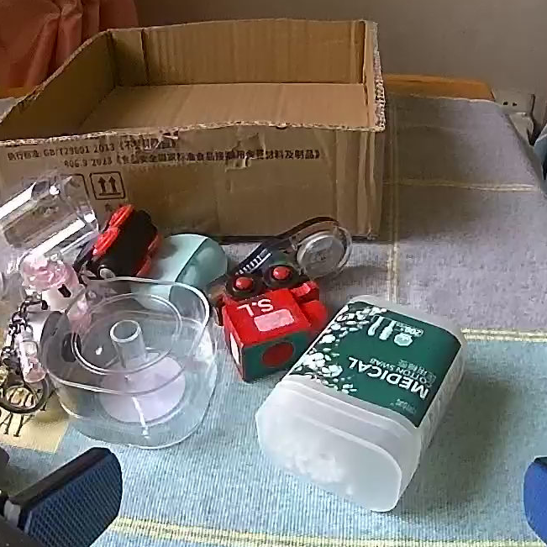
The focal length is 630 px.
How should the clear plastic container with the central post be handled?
It should be gripped gently by its outer wall so that the plastic does not crack.
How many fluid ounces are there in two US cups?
Two US cups contain 16 US fluid ounces.
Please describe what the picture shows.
An open cardboard box stands on a cloth-covered table behind a collection of small items, including a container of cotton swabs, a clear plastic container and red-and-black toys.
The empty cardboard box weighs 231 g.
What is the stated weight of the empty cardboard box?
231 g
nearer the camera? the black-and-red toy seen at (123, 241) or the cotton swab box seen at (362, 401)
The cotton swab box.
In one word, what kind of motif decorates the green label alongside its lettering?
Floral
Tell me if the cotton swab box seen at (362, 401) would slide into a 15 centimeters opening without touching the sides. Answer yes or no.
Yes.
